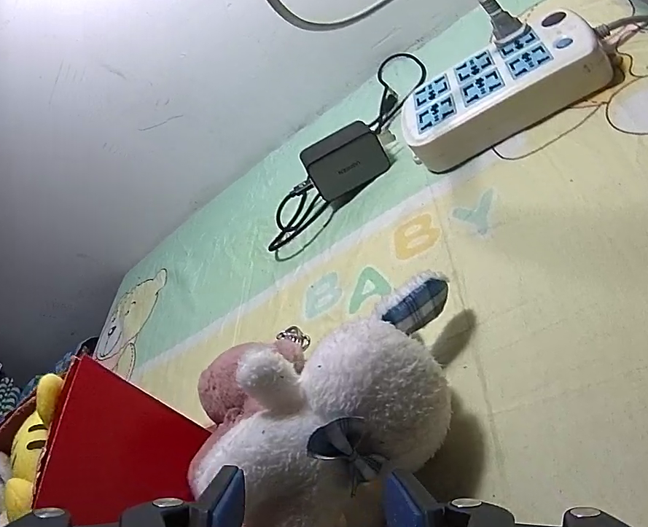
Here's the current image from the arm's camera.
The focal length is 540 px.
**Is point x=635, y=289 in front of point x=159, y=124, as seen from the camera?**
Yes

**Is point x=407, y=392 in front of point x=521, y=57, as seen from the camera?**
Yes

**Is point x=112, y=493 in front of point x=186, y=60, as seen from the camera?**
Yes

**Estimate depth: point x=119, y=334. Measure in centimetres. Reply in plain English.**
About 66.7 centimeters.

